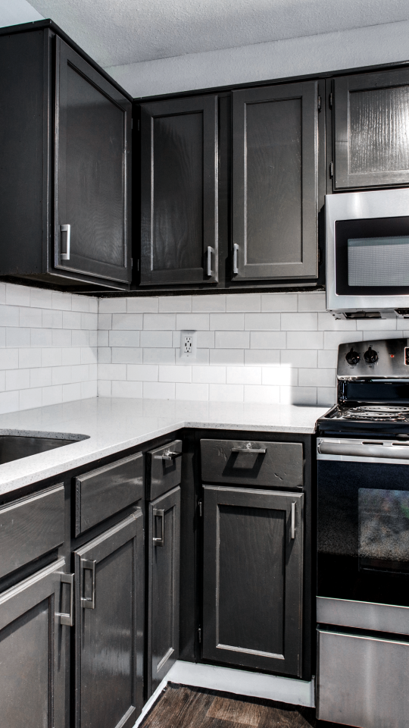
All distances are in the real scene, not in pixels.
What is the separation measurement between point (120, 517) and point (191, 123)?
1.55 m

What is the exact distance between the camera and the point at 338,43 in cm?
224

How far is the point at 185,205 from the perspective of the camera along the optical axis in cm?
210

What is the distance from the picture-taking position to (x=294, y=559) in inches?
67.6

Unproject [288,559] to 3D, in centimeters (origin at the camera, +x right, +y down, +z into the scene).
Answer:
(28, 65, 172)

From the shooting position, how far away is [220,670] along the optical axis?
1.85 meters

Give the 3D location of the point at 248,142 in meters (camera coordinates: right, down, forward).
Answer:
(0.17, -0.87, 2.04)

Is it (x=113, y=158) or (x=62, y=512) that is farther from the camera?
(x=113, y=158)

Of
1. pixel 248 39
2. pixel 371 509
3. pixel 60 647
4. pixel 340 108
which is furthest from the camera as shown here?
pixel 248 39

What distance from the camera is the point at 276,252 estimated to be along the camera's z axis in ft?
6.60

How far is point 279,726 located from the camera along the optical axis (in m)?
1.63

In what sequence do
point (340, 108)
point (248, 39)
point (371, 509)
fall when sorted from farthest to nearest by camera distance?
point (248, 39) → point (340, 108) → point (371, 509)

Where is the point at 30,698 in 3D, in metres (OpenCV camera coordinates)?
(-0.36, 0.69, 1.06)

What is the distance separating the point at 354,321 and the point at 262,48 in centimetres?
130

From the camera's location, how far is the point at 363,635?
1608 mm

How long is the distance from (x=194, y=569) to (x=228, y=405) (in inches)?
28.3

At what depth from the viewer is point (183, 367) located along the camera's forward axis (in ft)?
8.10

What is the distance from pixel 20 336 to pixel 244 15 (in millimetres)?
1587

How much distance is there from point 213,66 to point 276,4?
0.44 metres

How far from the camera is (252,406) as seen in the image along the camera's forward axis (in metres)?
2.26

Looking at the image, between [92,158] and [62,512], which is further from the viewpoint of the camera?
[92,158]

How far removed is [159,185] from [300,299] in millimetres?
775
